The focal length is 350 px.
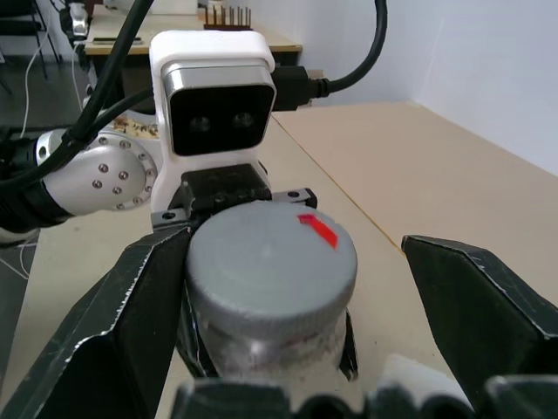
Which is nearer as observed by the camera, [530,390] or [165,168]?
[530,390]

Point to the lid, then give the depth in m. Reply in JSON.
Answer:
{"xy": [272, 253], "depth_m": 0.095}

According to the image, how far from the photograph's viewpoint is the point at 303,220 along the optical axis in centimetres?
10.8

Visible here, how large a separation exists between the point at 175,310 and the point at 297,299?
3.1 cm

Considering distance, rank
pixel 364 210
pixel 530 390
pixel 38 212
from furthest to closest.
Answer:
pixel 364 210 → pixel 38 212 → pixel 530 390

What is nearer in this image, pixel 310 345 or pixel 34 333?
pixel 310 345

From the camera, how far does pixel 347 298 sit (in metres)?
0.090

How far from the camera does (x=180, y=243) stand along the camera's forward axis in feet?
0.305

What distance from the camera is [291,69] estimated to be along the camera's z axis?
0.153 m

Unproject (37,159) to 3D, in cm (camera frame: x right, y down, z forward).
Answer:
(-15.3, -3.2, 22.0)

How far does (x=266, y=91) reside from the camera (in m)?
0.131

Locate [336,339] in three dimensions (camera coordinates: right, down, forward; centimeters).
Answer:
(1.8, 3.7, 9.7)

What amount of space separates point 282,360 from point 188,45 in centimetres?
10.7

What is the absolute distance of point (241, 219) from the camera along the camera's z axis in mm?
109

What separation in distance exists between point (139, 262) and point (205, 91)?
0.240ft

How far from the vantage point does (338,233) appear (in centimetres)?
10.5

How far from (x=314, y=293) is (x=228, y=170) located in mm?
88

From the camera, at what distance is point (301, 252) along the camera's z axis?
0.096 m
